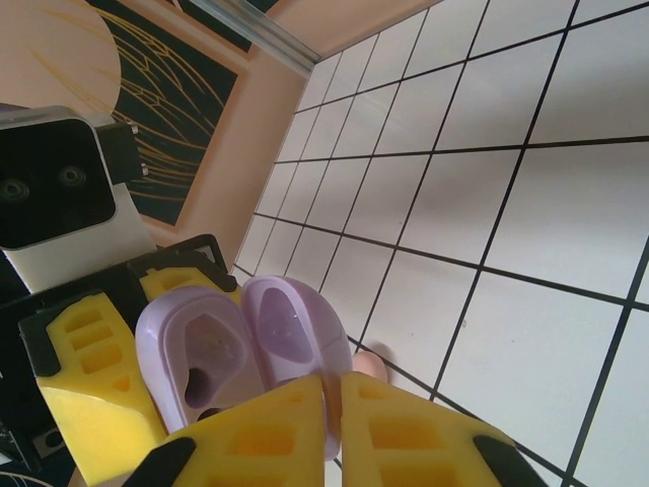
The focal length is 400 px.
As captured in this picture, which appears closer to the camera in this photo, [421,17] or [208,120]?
[421,17]

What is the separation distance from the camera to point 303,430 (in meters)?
0.066

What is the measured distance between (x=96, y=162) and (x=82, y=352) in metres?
0.070

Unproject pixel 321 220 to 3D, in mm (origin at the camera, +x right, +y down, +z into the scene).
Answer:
(-3, -35, 525)

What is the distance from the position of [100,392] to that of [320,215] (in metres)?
0.442

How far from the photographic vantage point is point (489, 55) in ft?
1.225

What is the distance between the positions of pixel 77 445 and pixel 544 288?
26.0 cm

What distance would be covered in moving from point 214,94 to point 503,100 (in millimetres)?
555

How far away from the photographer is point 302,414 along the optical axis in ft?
0.233

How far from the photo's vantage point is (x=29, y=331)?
0.122 metres

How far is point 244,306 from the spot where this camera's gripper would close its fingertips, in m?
0.030

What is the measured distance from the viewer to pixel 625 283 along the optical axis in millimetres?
223

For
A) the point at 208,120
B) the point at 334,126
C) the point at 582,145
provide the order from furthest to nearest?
the point at 208,120
the point at 334,126
the point at 582,145

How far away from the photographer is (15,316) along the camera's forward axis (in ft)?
0.461

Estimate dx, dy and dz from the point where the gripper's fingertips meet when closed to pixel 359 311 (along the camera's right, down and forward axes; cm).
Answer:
(3.3, 3.0, 30.8)

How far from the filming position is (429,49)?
17.99 inches

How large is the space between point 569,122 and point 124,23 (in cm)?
68.3

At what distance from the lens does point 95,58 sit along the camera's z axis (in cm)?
64.1

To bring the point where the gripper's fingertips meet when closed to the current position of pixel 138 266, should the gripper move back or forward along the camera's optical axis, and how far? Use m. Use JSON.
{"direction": "forward", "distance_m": 0.062}

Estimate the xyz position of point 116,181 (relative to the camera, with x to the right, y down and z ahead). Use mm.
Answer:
(-82, -26, 157)

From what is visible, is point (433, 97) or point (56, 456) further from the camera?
point (433, 97)

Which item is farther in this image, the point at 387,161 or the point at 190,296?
the point at 387,161

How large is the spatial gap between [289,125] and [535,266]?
572 mm

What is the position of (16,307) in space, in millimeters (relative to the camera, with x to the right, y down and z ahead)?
(-110, 21, 141)

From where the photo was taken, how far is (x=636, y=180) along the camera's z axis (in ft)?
0.774

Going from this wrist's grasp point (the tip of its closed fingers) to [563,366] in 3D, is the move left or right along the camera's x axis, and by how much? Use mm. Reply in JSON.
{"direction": "right", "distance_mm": 139}

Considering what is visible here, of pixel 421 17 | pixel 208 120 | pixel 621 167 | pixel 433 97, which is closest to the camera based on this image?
pixel 621 167
